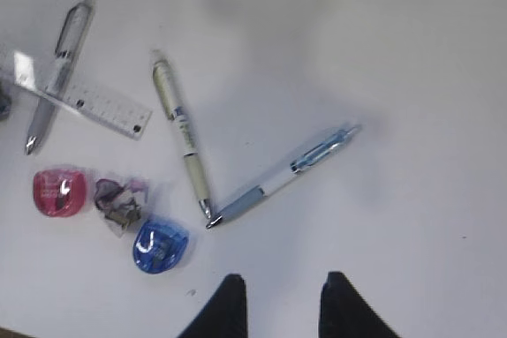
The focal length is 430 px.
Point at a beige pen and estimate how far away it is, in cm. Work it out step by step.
Pixel: (163, 79)
Opposite edges: (154, 51), (210, 217)
Size in pixels = sqrt((210 - 154)**2 + (217 - 51)**2) = 175 px
True size ~ 15.1 cm
Depth = focal length * true size / size in pixels = 430 * 15.1 / 175 = 37.1 cm
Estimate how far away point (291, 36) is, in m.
0.367
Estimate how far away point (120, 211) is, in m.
0.332
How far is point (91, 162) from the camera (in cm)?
36.8
